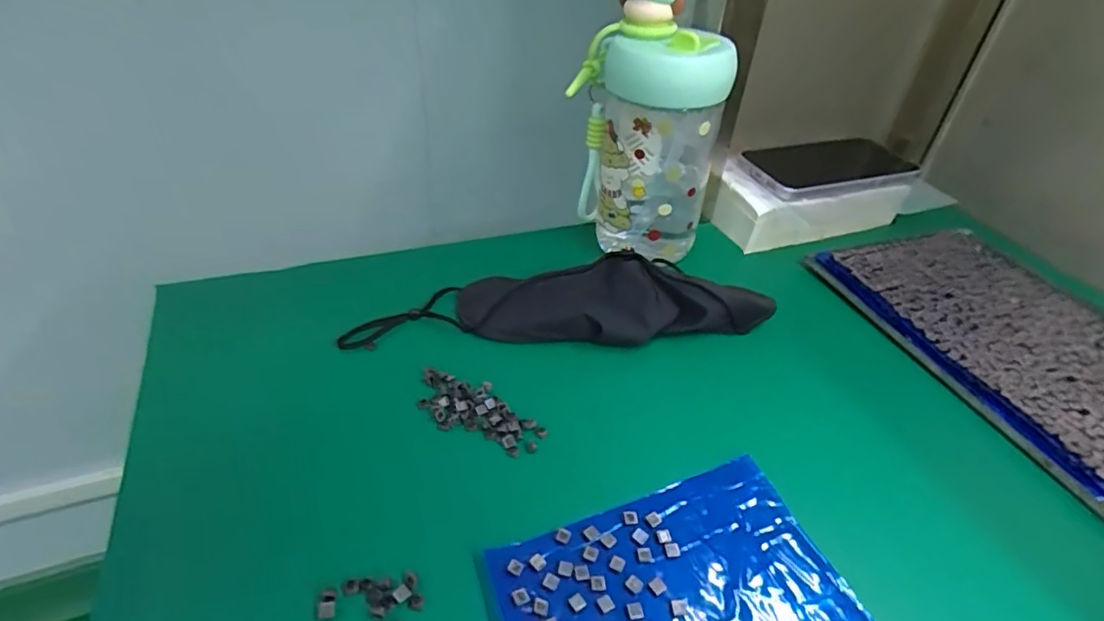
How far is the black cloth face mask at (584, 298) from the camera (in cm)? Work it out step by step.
Edges: (361, 323), (769, 318)
Physical size: about 28.2 cm
Size in pixels = sqrt((769 - 361)^2 + (323 - 318)^2) = 408 px
Focal length: about 550 px
Depth = focal length * physical size / size in pixels = 550 * 28.2 / 408 = 38.0 cm
